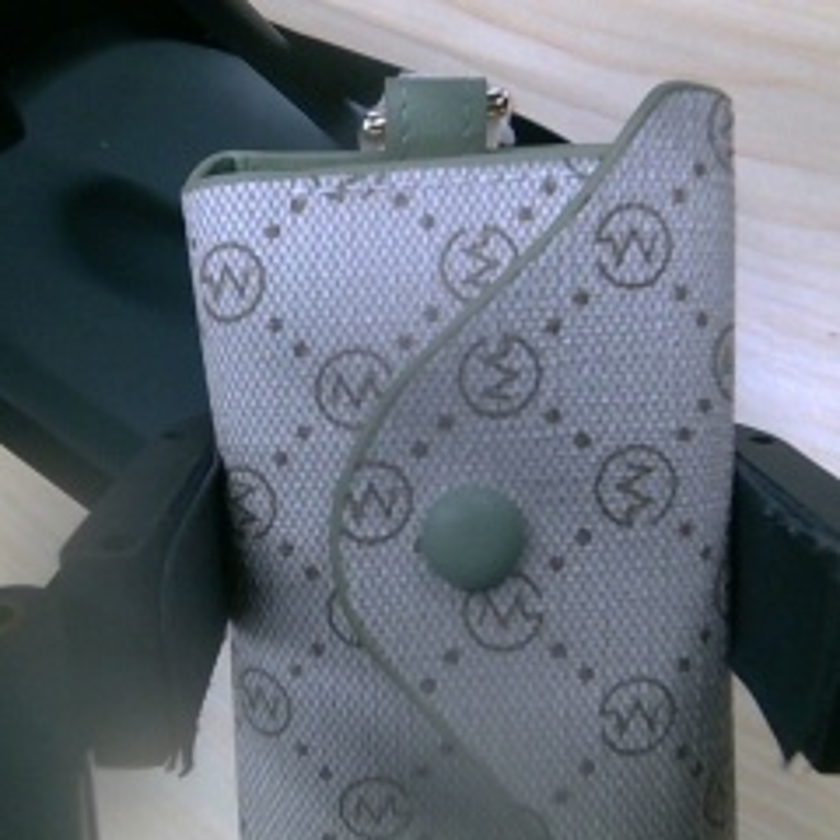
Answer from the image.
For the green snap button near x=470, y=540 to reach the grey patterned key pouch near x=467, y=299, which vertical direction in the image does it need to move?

Up

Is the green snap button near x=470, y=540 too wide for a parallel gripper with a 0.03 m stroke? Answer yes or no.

No

